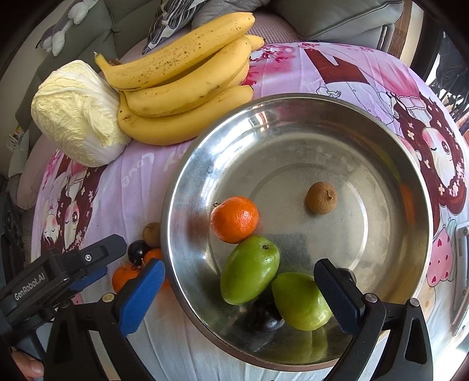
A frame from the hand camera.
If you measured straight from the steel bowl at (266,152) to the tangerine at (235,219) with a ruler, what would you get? 7.8 centimeters
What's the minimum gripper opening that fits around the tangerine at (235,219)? 3.7 centimeters
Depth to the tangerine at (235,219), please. 12.6 centimeters
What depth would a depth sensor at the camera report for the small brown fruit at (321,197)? 12.4 centimeters
